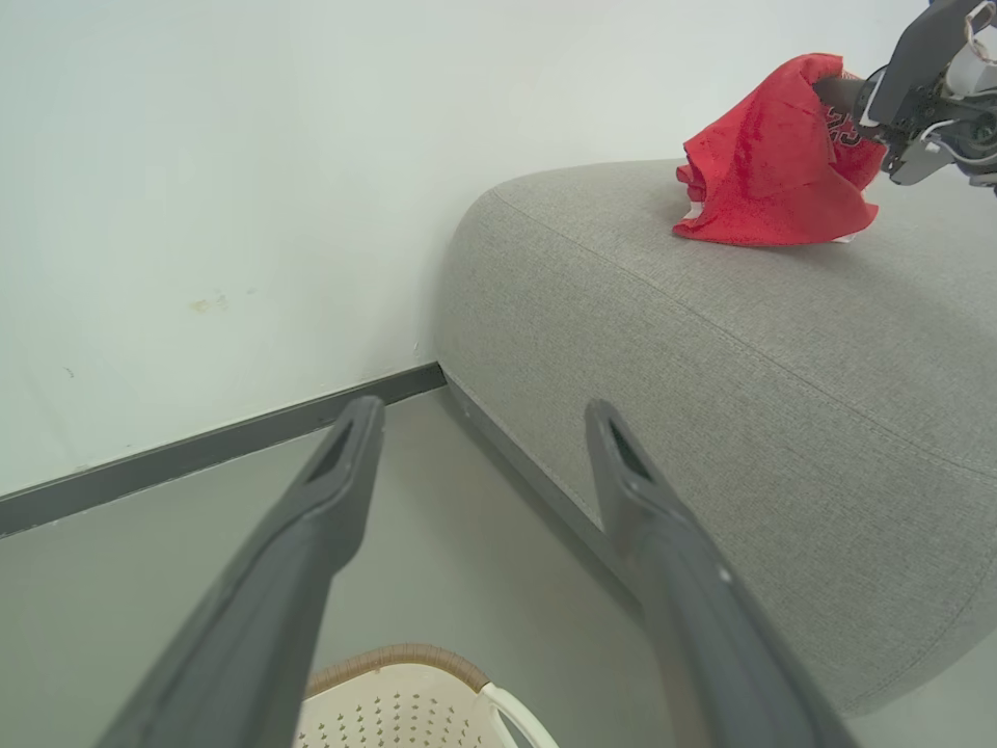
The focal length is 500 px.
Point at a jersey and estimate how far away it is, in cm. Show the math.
Location: (770, 156)
Endpoints: (776, 245), (786, 61)
Span in pixels = sqrt((786 - 776)^2 + (245 - 61)^2) = 184 px
Real span ≈ 13.9 cm
Distance = focal length * real span / span in pixels = 500 * 13.9 / 184 = 37.8 cm
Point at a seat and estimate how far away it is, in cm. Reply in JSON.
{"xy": [747, 342], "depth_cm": 35.4}
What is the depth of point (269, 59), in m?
0.408
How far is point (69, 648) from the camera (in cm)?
41.7
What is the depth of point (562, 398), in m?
0.472
